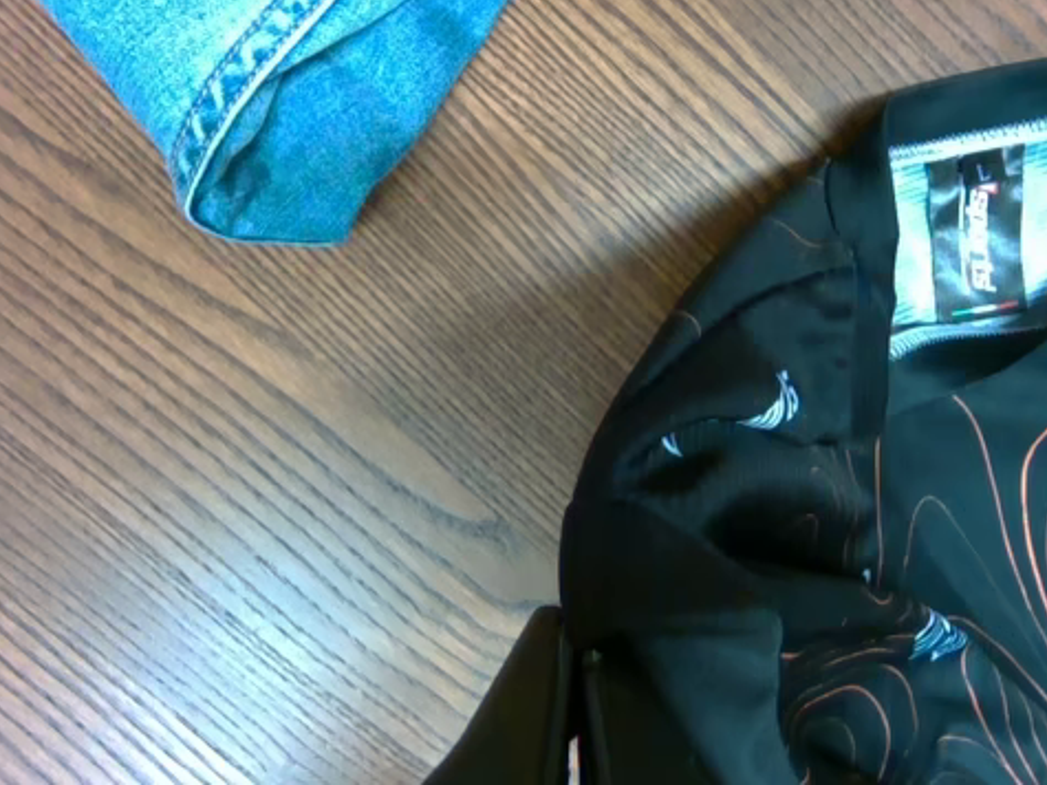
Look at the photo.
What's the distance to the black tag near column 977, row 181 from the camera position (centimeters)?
~20.8 centimeters
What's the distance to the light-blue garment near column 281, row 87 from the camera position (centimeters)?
~19.6 centimeters
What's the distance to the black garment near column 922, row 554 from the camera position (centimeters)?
~22.5 centimeters
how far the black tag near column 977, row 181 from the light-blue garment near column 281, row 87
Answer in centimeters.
~20.0 centimeters
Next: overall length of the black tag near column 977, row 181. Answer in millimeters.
~48 millimeters
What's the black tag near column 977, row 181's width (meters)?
~0.025 meters
